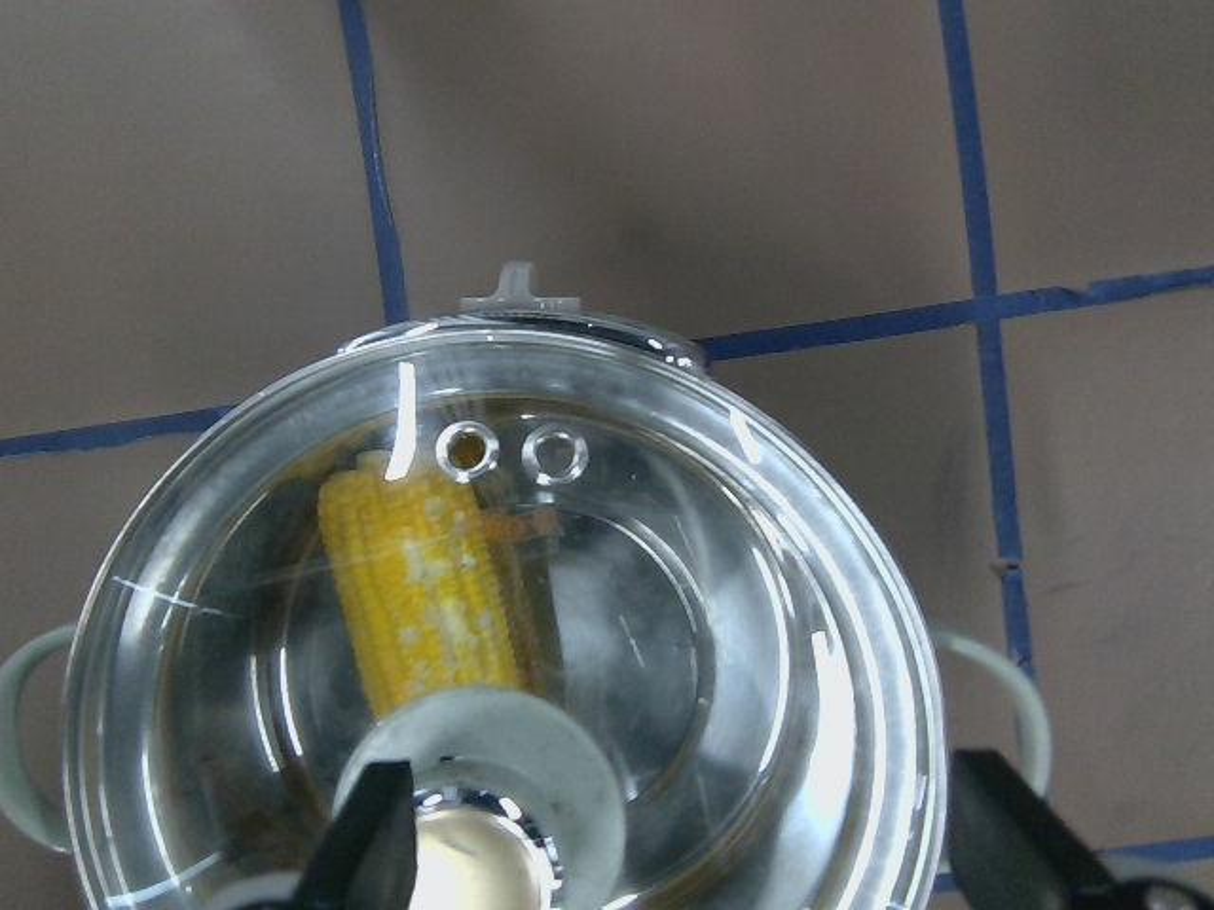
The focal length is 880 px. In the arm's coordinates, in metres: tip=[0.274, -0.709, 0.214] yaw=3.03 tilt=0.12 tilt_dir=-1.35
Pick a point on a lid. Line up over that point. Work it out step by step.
Lid: at (503, 501)
Where the gripper would land: (662, 608)
Gap right in the picture ≈ -0.054 m
Gap up in the picture ≈ 0.043 m
Picture right, in the arm's axes = (cos(yaw), sin(yaw)) = (cos(3.03), sin(3.03)) = (-0.994, 0.111)
Picture up, in the arm's axes = (-sin(yaw), cos(yaw)) = (-0.111, -0.994)
Move = gap right × picture right + gap up × picture up = -0.054 × (-0.994, 0.111) + 0.043 × (-0.111, -0.994) = (0.049, -0.049) m
Target = tip + move = (0.274, -0.709) + (0.049, -0.049) = (0.323, -0.758) m
Distance to move = √(0.049² + (-0.049)²) = 0.069 m
Already lined up (within 0.02 m)? 0.069 ≥ 0.02, so no
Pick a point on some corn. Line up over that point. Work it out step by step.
Corn: at (406, 545)
Where the gripper would land: (662, 608)
Gap right in the picture ≈ -0.081 m
Gap up in the picture ≈ 0.031 m
Picture right, in the arm's axes = (cos(yaw), sin(yaw)) = (cos(3.03), sin(3.03)) = (-0.994, 0.111)
Picture up, in the arm's axes = (-sin(yaw), cos(yaw)) = (-0.111, -0.994)
Move = gap right × picture right + gap up × picture up = -0.081 × (-0.994, 0.111) + 0.031 × (-0.111, -0.994) = (0.077, -0.040) m
Target = tip + move = (0.274, -0.709) + (0.077, -0.040) = (0.351, -0.749) m
Distance to move = √(0.077² + (-0.040)²) = 0.087 m
Already lined up (within 0.02 m)? 0.087 ≥ 0.02, so no
